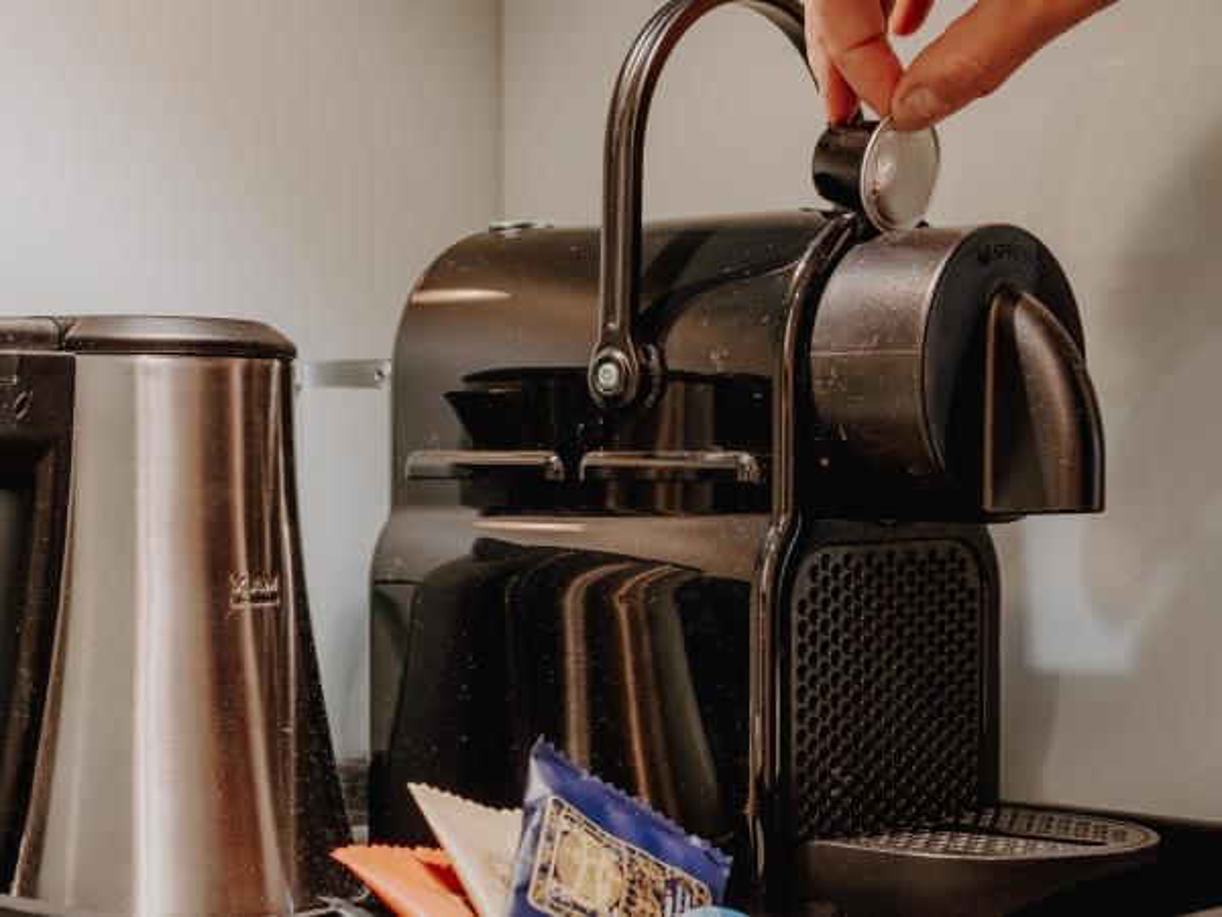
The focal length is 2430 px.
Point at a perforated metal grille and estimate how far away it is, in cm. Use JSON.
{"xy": [1017, 836], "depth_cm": 74.3}
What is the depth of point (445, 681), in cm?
79.5
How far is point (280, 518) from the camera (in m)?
0.730
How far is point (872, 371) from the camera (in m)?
0.711
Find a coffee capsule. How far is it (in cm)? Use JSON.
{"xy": [878, 172], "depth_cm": 73.8}
